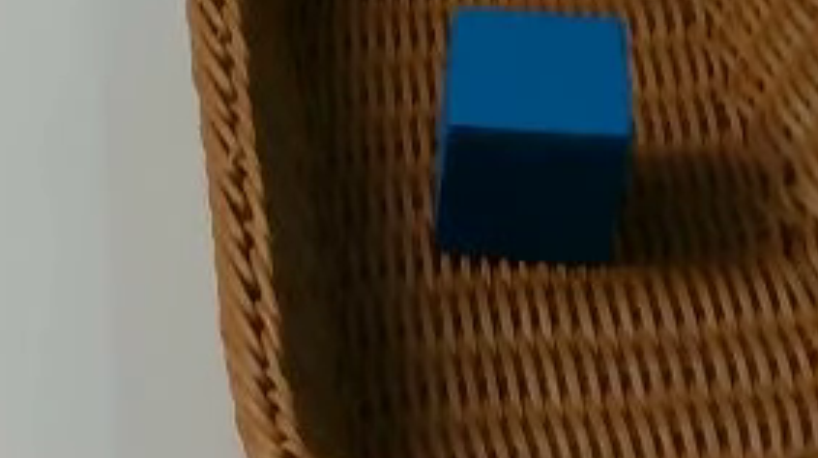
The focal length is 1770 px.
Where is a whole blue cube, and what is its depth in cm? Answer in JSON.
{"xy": [538, 85], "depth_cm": 48.8}
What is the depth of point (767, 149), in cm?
54.2
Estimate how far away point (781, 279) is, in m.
0.511
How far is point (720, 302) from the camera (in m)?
0.506
